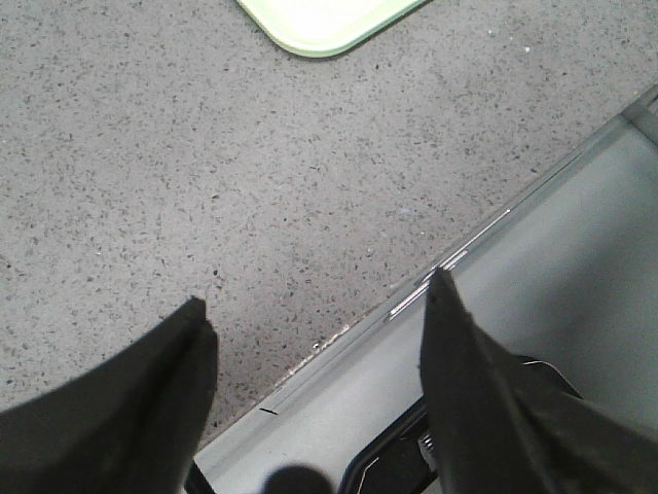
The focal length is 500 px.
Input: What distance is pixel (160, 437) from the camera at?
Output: The depth is 8.9 cm.
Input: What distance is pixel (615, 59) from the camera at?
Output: The depth is 31.8 cm.
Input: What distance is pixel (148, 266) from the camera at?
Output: The depth is 25.5 cm.
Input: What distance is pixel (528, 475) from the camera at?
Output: The depth is 7.1 cm.
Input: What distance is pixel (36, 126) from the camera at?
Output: The depth is 28.1 cm.
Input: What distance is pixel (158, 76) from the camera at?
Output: The depth is 29.7 cm.
